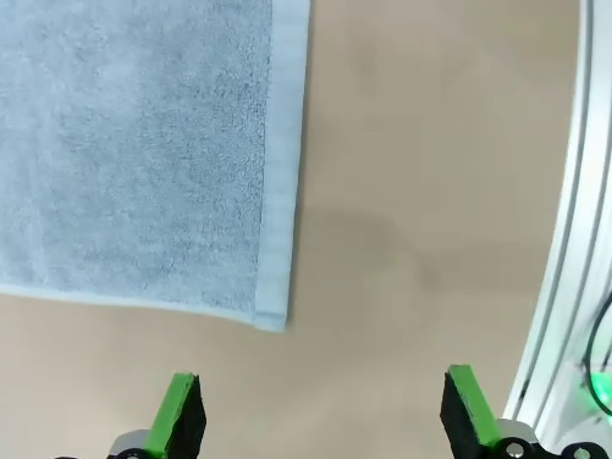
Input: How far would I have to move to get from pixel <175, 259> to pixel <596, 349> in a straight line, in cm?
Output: 40.8 cm
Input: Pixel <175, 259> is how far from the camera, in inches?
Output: 9.9 in
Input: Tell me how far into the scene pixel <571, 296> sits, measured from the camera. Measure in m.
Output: 0.367 m
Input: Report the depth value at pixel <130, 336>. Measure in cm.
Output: 27.4 cm
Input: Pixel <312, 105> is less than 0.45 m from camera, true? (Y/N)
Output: Y
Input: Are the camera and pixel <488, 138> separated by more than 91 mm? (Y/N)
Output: Y
